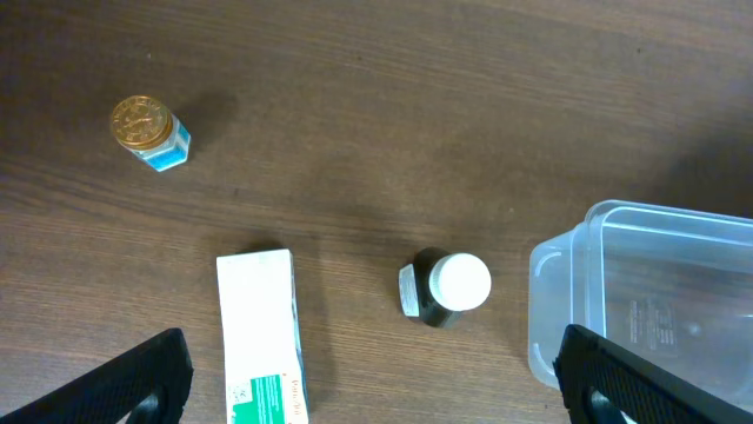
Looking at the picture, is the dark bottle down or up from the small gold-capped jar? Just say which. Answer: Down.
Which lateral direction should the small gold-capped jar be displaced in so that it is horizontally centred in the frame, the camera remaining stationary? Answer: Right.
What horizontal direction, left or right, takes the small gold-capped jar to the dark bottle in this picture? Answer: Right.
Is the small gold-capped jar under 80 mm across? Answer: Yep.
